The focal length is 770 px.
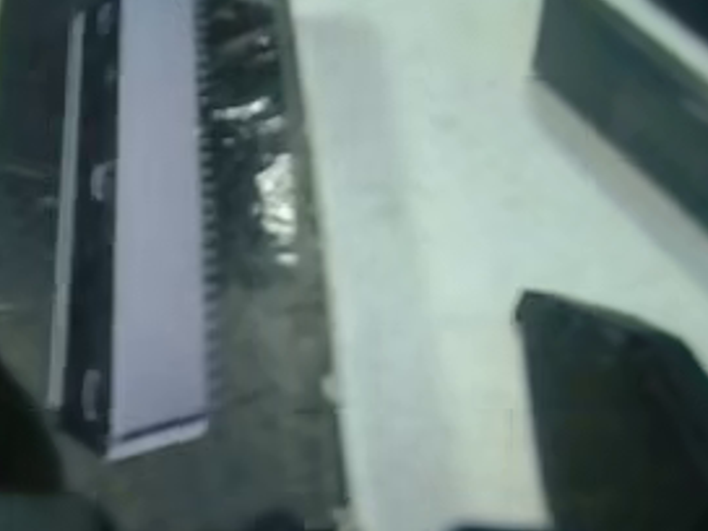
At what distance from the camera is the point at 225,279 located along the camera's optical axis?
10.6 cm

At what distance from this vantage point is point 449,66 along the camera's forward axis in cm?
15.7

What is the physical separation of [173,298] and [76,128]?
38 mm

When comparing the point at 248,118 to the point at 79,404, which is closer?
the point at 79,404

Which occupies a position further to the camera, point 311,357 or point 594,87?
point 594,87

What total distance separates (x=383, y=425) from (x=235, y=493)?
3.6 cm

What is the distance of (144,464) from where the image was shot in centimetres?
9.2

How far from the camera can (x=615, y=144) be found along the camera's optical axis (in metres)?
0.142

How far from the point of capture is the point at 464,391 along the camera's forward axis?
12.2 centimetres

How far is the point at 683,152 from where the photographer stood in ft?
0.425

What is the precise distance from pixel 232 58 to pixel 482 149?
0.047 metres

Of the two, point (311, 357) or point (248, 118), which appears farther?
point (248, 118)

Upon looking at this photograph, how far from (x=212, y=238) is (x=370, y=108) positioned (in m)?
0.056

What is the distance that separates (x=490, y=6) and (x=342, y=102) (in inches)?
1.38

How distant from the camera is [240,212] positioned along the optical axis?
0.112 meters

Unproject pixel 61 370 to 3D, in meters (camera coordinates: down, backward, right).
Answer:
(0.014, -0.099, -0.039)

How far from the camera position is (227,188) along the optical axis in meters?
0.114

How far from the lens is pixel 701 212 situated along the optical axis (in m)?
0.131

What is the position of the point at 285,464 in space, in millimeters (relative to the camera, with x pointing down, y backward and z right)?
(24, -91, -8)

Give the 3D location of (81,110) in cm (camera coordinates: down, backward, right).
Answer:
(-2.6, -12.5, -4.4)

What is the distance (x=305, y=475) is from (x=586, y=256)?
65 mm
